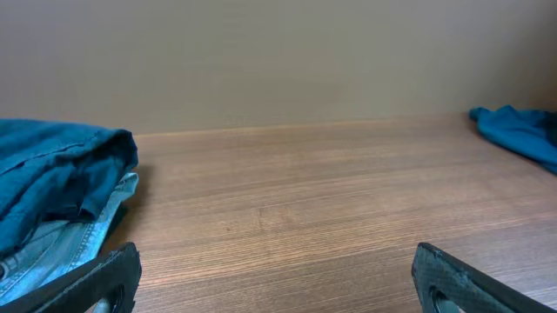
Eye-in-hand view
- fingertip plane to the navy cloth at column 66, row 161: 19.6 cm
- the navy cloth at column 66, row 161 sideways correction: left 22.8 cm
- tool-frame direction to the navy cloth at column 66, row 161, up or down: down
